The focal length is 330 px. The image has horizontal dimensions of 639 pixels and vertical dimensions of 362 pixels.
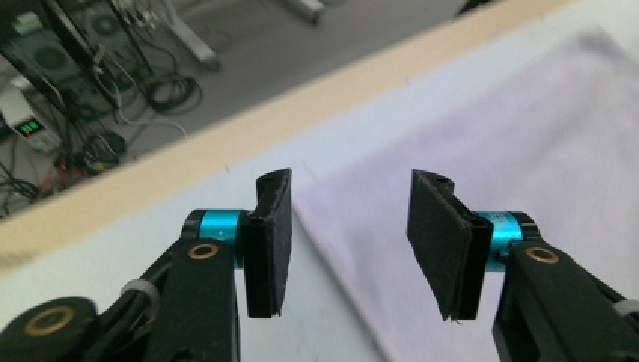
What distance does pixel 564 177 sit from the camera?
9.98 inches

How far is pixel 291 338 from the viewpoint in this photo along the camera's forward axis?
200mm

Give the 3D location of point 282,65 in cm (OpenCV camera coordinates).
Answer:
(-15.7, -48.7, 137.8)

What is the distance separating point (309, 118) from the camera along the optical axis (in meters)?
0.322

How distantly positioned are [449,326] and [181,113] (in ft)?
4.138

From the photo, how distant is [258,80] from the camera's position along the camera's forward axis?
133.3cm

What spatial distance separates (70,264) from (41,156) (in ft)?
4.119

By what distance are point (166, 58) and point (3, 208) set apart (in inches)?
32.71

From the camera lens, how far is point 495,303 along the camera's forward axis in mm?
204

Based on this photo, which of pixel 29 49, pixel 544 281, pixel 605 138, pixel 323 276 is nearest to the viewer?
pixel 544 281

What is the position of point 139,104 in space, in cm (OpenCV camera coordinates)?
(-71.5, -30.3, 129.0)

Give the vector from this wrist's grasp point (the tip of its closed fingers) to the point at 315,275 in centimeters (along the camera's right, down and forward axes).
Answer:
(-1.2, 5.6, 10.8)

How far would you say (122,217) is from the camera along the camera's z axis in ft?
0.842

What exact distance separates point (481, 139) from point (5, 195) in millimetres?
1426

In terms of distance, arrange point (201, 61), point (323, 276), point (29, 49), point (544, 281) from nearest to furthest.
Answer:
point (544, 281) < point (323, 276) < point (29, 49) < point (201, 61)

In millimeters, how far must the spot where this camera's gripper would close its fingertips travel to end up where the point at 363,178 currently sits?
154

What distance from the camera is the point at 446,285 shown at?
83mm

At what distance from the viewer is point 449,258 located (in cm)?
8.3

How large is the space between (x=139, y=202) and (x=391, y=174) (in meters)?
0.214

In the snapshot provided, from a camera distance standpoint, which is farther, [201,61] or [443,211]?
[201,61]

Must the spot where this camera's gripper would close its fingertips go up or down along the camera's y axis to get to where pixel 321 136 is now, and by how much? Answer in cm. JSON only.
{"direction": "up", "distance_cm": 4.7}

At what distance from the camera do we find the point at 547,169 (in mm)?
259

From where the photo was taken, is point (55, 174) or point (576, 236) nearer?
point (576, 236)

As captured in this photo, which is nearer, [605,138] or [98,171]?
[605,138]

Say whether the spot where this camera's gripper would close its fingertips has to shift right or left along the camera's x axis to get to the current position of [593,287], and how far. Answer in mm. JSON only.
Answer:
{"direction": "right", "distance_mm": 41}

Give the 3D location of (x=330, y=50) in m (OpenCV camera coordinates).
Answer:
(0.048, -0.568, 1.421)

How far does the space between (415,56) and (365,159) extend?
17.5 cm
